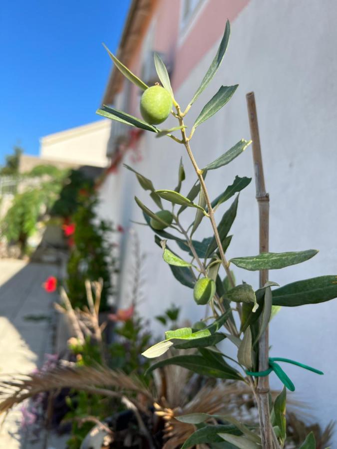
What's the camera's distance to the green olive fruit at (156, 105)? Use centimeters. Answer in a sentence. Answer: Relative to the camera, the green olive fruit at (156, 105) sits at a depth of 29.1 centimeters.
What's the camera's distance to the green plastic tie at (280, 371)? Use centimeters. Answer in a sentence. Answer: Relative to the camera, the green plastic tie at (280, 371) sits at a depth of 33.8 centimeters.
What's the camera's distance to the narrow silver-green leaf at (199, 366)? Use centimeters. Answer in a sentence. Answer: Relative to the camera, the narrow silver-green leaf at (199, 366) sits at a depth of 38.1 centimeters.
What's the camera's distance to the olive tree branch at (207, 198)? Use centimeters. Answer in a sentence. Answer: Relative to the camera, the olive tree branch at (207, 198) sits at a depth of 33.4 centimeters.
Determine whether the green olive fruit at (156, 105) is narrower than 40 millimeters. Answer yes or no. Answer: Yes.
